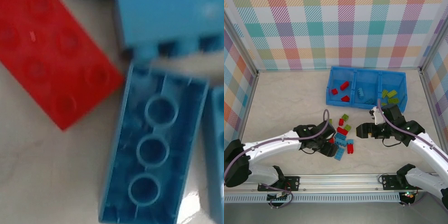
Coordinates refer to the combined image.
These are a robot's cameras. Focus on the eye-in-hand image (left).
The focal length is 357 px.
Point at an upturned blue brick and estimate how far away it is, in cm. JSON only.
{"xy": [149, 160], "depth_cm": 14.3}
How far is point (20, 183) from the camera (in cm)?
15.5
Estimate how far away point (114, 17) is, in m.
0.141
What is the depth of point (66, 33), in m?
0.131
